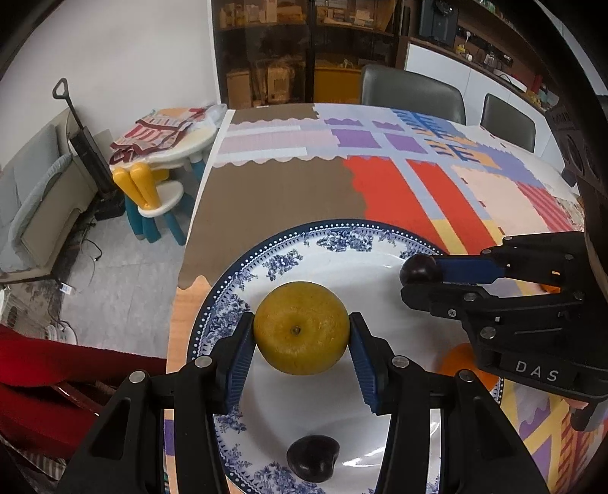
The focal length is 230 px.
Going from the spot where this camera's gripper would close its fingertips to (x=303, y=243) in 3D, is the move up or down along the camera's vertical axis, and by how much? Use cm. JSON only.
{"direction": "up", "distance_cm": 4.6}

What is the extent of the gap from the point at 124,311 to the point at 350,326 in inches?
47.63

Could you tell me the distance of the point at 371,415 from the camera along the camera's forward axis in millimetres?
112

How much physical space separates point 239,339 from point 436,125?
58.6 centimetres

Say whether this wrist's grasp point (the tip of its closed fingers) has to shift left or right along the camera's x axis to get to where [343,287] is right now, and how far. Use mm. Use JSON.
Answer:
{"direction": "right", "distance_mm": 30}

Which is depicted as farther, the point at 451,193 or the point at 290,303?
the point at 451,193

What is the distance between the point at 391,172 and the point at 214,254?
0.227 m

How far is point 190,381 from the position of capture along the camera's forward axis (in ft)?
0.207

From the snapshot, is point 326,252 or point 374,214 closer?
point 326,252

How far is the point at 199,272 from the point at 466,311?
17.8 cm

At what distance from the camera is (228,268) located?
0.519 ft

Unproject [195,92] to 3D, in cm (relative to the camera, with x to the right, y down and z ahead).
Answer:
(-63.3, -99.0, 102.3)

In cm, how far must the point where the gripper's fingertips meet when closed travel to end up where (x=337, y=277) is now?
5.1

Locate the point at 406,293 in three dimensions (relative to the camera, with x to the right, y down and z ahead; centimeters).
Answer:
(6.5, 2.2, 13.3)

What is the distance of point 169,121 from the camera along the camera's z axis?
3.017 ft

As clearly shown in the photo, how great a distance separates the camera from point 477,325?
81 millimetres

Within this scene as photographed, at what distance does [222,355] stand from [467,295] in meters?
0.116

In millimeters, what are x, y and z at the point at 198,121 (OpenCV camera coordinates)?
(-491, -658, 901)

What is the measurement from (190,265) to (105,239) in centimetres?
156.3

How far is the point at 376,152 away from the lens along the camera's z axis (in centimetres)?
29.2

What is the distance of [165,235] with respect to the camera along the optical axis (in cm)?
116.6

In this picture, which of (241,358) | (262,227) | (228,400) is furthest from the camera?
(262,227)

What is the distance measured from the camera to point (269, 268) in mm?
165

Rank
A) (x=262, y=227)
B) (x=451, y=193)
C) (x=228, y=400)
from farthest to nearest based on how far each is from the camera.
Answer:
(x=451, y=193) > (x=262, y=227) > (x=228, y=400)

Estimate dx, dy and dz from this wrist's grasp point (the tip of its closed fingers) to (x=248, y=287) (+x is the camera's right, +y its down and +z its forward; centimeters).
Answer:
(-3.6, -1.5, 2.5)

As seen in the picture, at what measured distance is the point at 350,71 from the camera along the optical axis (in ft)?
2.667

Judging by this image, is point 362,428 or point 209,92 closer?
point 362,428
